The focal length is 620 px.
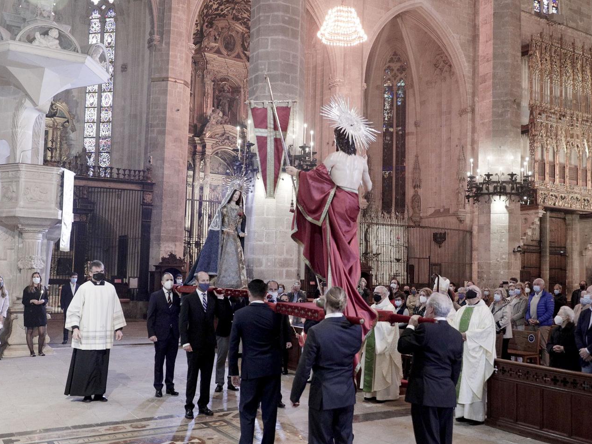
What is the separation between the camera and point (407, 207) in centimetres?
2553

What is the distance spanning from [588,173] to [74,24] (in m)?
19.6

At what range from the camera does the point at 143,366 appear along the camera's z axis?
1063cm

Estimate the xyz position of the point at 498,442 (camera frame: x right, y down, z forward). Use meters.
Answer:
(2.13, 2.32, 6.26)

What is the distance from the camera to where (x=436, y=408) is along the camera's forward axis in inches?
182

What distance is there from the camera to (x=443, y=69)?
24.8 metres

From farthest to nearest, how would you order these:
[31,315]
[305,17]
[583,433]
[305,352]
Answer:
[305,17] → [31,315] → [583,433] → [305,352]

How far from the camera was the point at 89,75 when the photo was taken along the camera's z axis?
12.1 meters

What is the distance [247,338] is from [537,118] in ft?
63.1

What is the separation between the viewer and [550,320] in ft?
35.2

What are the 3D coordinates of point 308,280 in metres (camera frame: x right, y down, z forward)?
(0.39, 1.72, 18.21)

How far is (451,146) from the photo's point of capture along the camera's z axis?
24039mm

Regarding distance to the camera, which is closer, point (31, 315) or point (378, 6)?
point (31, 315)

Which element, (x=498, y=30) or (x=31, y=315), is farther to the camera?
(x=498, y=30)

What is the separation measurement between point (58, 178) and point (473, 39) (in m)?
17.3

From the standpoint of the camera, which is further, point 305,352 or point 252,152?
point 252,152

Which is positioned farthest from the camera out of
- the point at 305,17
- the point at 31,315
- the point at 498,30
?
the point at 498,30

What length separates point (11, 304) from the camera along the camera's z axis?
39.6 ft

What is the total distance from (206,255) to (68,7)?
18.7 meters

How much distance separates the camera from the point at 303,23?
1334 cm

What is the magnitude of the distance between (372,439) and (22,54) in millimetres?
8863

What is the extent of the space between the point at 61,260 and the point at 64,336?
6.52 metres

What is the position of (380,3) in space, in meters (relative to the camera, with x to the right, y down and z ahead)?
(2.97, -7.60, 21.46)
